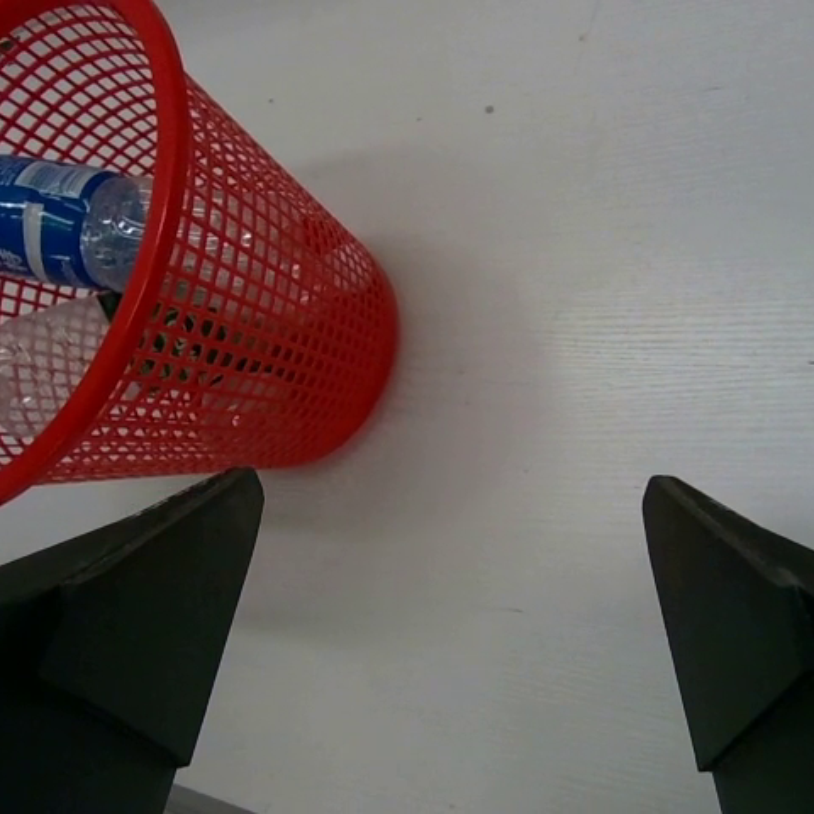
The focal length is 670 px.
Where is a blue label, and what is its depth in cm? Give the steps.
Pixel: (16, 219)
Edges: (19, 275), (35, 162)
Span in the image = √((35 - 19)² + (275 - 162)²) = 114 px
Real span ≈ 5.8 cm
Depth = focal length · real span / span in the image = 670 · 5.8 / 114 = 34.1 cm
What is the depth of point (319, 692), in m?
0.43
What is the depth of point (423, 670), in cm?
40.5
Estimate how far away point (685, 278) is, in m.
0.38
